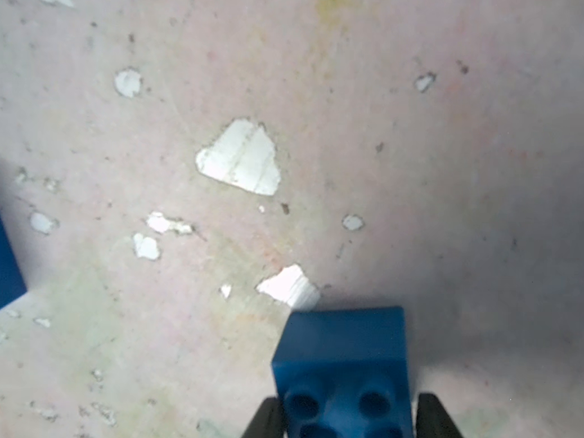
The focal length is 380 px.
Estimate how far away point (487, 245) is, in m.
0.097
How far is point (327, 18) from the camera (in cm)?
8.6
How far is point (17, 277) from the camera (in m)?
0.113
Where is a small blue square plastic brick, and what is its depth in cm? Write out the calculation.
Position in the image: (341, 351)
Endpoints: (280, 399), (409, 389)
Size in the image = sqrt((409 - 280)^2 + (399 - 389)^2) = 129 px
Physical size ≈ 2.9 cm
Depth = focal length * physical size / size in the image = 380 * 2.9 / 129 = 8.5 cm
